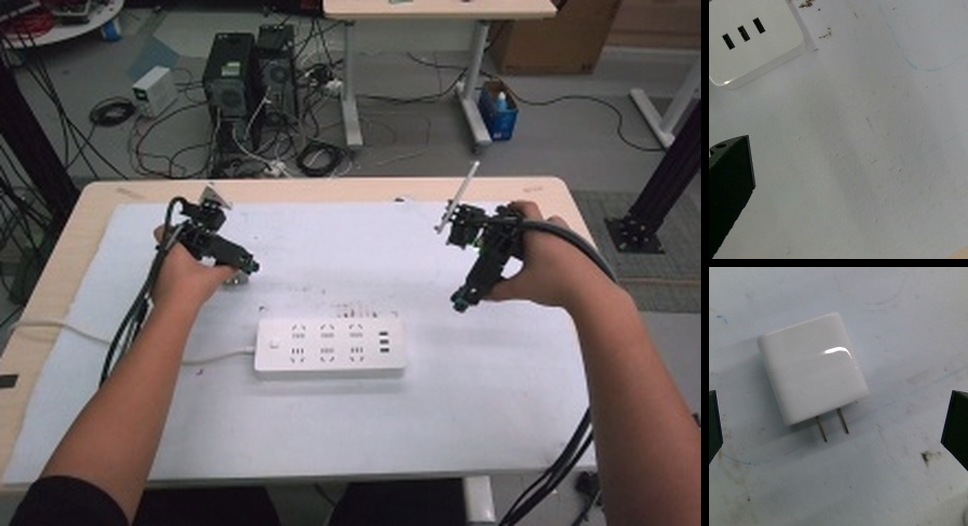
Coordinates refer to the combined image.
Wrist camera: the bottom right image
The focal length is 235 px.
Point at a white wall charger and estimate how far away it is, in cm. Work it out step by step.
Location: (814, 375)
Edges: (775, 394), (858, 365)
Apparent span = sqrt((858 - 775)**2 + (394 - 365)**2) = 88 px
True span ~ 4.5 cm
Depth = focal length * true span / apparent span = 235 * 4.5 / 88 = 12.0 cm
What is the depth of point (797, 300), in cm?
14.9
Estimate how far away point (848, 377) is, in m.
0.121
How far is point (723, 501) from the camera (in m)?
0.134
